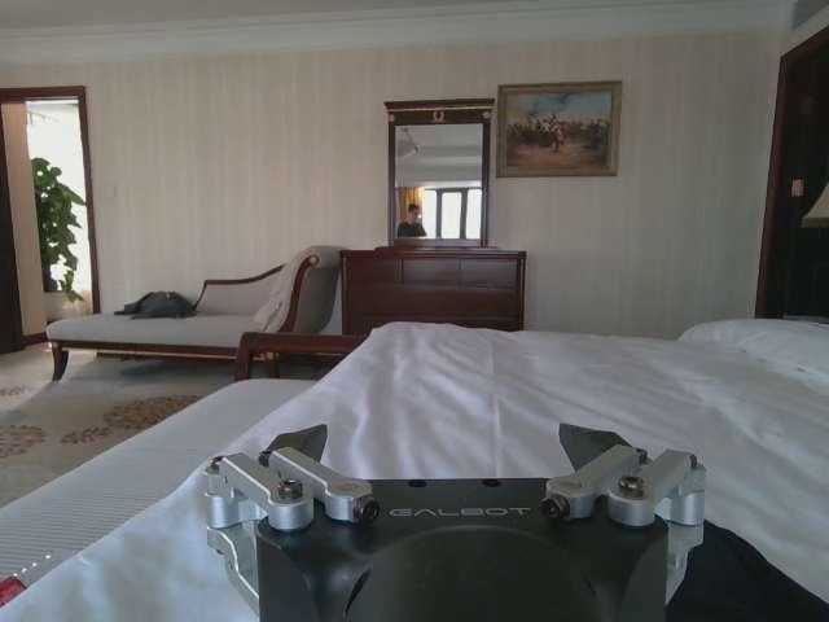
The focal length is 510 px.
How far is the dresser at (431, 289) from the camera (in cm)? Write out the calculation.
Actual size ≈ 113.4 cm
Endpoints: (341, 291), (524, 287)
Apparent size = sqrt((524 - 341)^2 + (291 - 287)^2) = 183 px
Depth = focal length * actual size / apparent size = 510 * 113.4 / 183 = 316.0 cm
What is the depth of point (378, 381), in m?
1.018
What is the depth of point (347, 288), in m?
3.226
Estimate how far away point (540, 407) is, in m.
0.859
